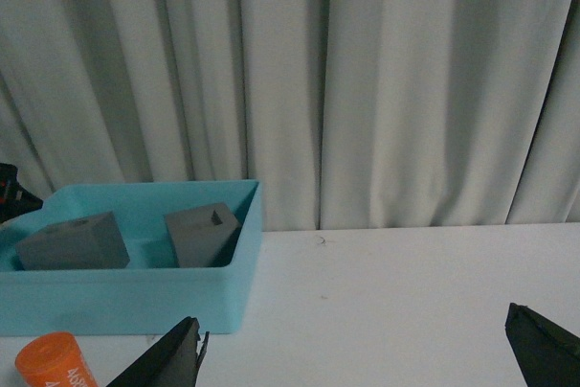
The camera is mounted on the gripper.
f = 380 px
* **the cylinder at (50, 363) lateral displacement relative to the gripper (cm; positive means left):** 22.6
* **Camera frame vertical offset sign from the gripper's centerline for the cylinder at (50, 363):** down
* **the cylinder at (50, 363) axial distance ahead of gripper (cm):** 14.5
